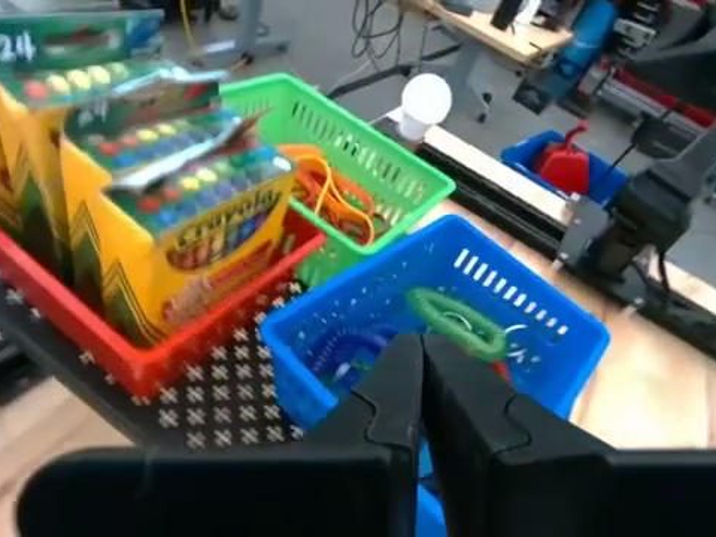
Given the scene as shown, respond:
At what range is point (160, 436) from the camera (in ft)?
0.677

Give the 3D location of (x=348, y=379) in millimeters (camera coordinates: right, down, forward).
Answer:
(-4, 52, 227)

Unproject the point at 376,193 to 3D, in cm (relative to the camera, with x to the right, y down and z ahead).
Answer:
(1.4, -5.3, 34.2)

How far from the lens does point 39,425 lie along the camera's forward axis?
322mm

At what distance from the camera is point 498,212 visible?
661 mm

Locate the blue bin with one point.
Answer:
[524, 319]

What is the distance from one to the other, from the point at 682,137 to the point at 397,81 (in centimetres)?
207.8

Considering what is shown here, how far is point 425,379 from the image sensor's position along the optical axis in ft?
0.280

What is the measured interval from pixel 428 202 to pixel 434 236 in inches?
0.91

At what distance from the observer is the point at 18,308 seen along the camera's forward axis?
22.8cm

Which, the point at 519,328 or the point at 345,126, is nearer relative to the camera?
the point at 519,328

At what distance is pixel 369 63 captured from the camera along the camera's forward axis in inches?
121.24

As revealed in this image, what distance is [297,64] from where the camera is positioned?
279.3cm

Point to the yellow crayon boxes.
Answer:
[188, 224]

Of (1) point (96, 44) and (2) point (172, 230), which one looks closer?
(2) point (172, 230)

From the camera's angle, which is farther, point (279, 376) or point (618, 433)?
point (618, 433)

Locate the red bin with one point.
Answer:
(33, 284)

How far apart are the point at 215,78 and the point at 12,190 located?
0.098 metres

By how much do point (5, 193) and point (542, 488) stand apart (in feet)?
0.788

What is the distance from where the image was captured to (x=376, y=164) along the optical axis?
0.337 meters
